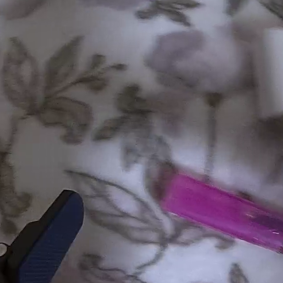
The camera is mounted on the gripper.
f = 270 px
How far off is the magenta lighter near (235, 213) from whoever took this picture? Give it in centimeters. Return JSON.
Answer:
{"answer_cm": 11.7}
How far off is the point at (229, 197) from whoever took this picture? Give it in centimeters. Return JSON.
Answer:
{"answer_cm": 12.0}
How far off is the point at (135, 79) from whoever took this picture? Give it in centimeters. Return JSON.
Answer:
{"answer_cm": 14.0}
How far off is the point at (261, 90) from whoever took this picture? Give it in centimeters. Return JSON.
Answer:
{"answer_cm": 11.7}
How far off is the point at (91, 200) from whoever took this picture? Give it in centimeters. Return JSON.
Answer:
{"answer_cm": 13.7}
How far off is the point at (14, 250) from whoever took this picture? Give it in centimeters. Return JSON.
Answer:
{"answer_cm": 7.7}
